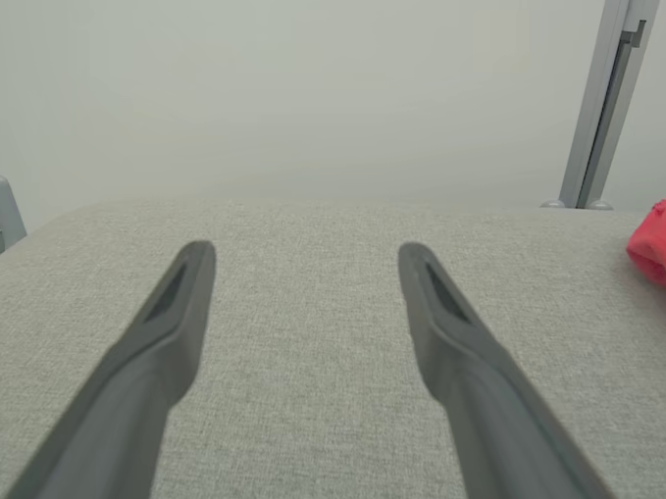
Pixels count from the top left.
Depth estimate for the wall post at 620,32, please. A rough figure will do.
0.62 metres.
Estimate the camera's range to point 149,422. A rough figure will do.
0.07 metres.
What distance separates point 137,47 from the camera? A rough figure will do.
0.71 metres.
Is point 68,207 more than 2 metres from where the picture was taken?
No.
